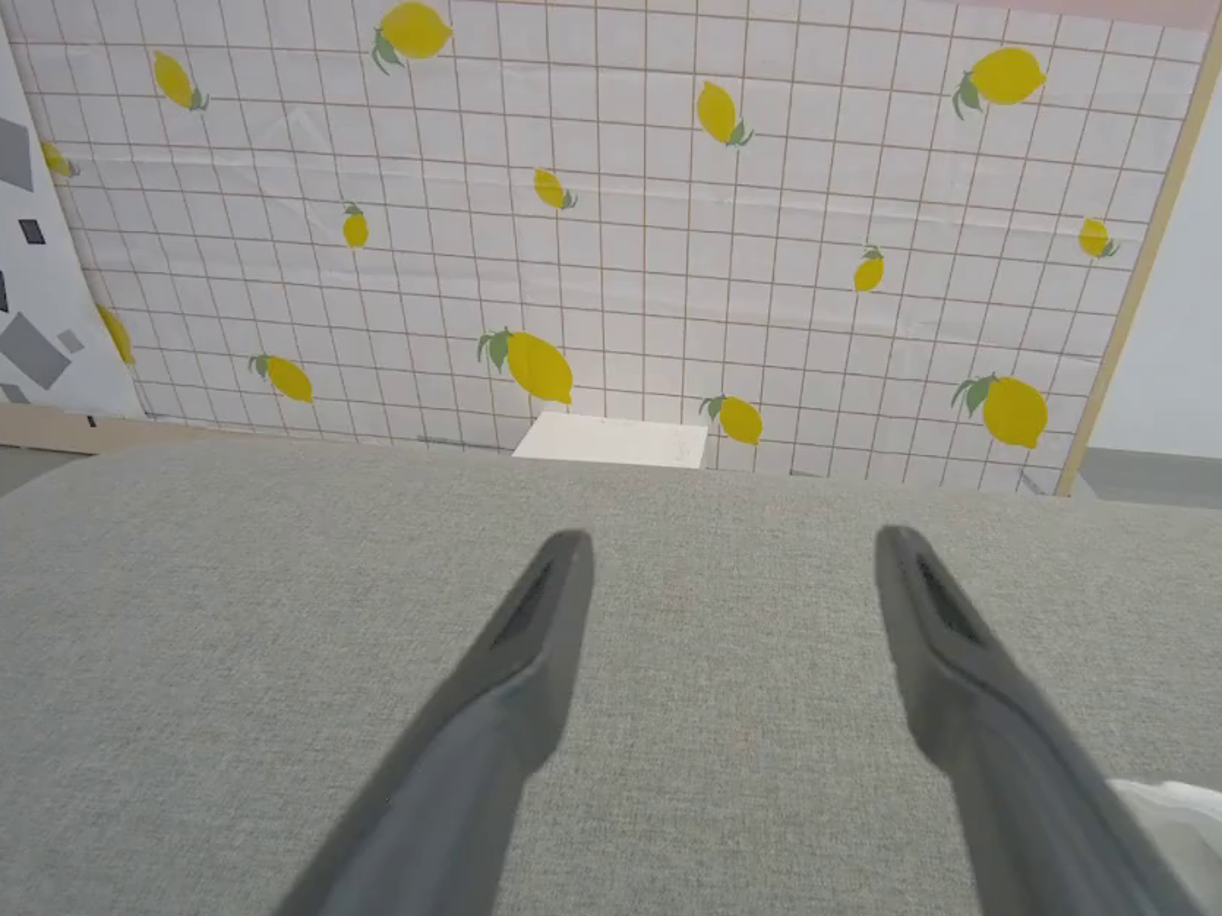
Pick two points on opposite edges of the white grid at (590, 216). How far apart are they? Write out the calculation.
Real span ≈ 112.7 cm
Endpoints: (75, 177), (1135, 259)
Span in pixels = √((1135 - 75)² + (259 - 177)²) = 1063 px
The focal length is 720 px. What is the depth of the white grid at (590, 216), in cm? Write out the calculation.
Distance = focal length · real span / span in pixels = 720 · 112.7 / 1063 = 76.3 cm
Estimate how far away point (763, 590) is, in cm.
29.5
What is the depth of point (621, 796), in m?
0.211
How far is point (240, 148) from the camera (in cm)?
73.8
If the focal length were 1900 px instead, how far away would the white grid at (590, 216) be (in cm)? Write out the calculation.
Distance = focal length · real span / span in pixels = 1900 · 112.7 / 1063 = 201.4 cm
